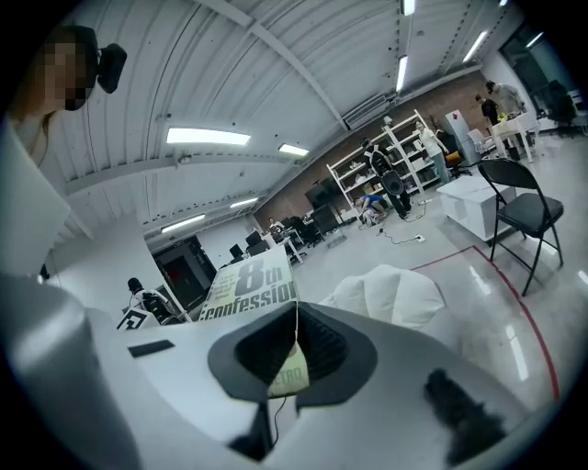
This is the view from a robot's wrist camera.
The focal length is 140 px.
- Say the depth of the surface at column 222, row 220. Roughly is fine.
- 530 cm.
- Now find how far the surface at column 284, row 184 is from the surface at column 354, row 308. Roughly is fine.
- 540 cm.
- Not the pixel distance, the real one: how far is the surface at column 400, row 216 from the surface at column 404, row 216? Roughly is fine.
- 10 cm.
